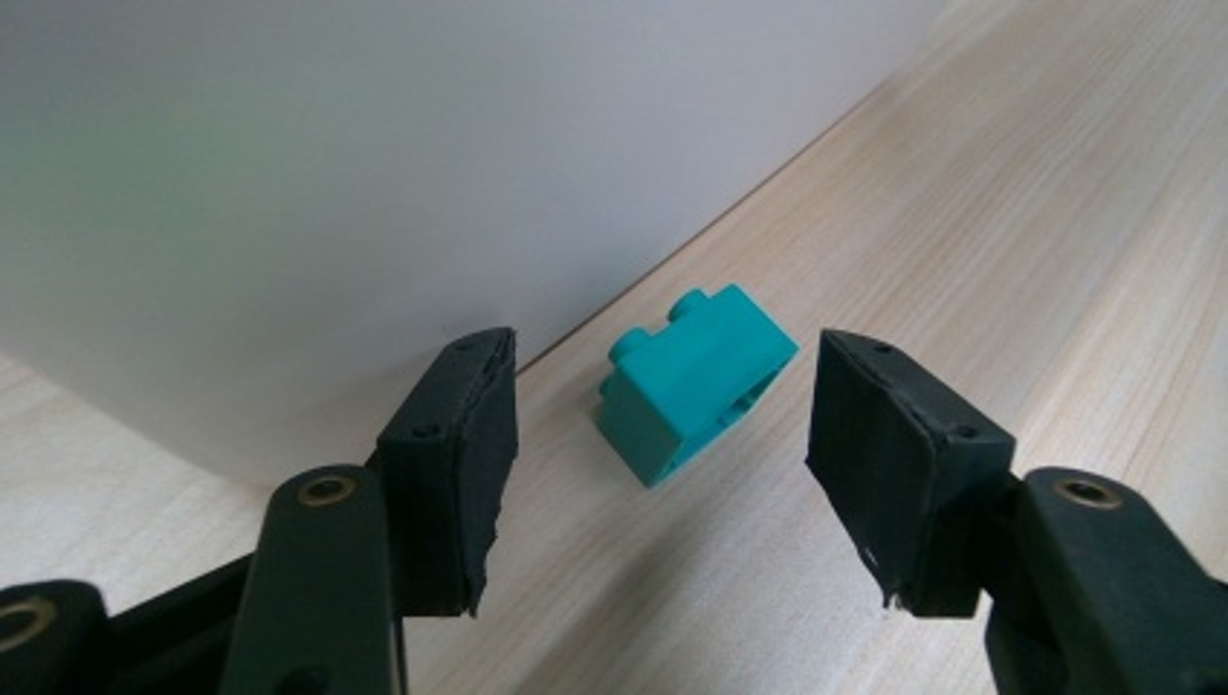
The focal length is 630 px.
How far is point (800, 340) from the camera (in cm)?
16.0
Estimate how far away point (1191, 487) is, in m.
0.15
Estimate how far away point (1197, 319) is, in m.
0.18
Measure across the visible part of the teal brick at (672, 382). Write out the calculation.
True size ≈ 4.3 cm
Opposite edges: (605, 440), (760, 309)
Size in pixels = sqrt((760 - 605)^2 + (440 - 309)^2) = 203 px
